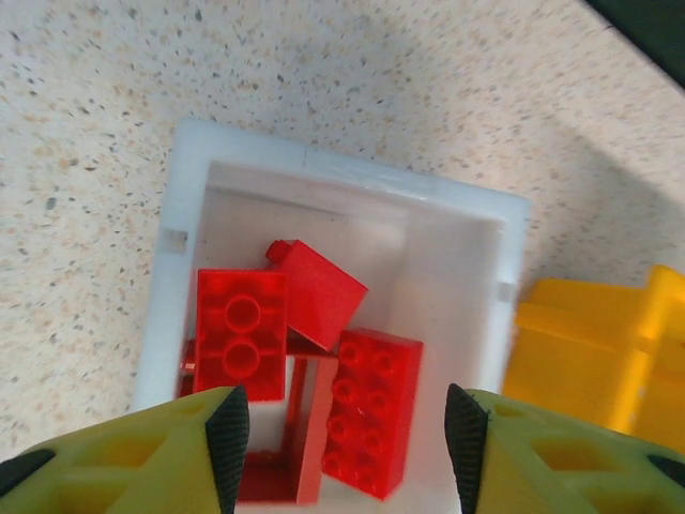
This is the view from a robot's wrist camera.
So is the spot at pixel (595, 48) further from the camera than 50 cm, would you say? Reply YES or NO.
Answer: NO.
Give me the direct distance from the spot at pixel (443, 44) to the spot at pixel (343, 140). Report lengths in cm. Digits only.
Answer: 8.1
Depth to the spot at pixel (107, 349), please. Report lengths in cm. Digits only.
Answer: 18.1
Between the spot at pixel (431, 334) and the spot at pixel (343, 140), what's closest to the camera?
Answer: spot at pixel (431, 334)
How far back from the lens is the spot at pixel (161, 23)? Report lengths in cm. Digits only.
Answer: 18.4
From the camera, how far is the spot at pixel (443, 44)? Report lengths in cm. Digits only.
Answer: 22.6
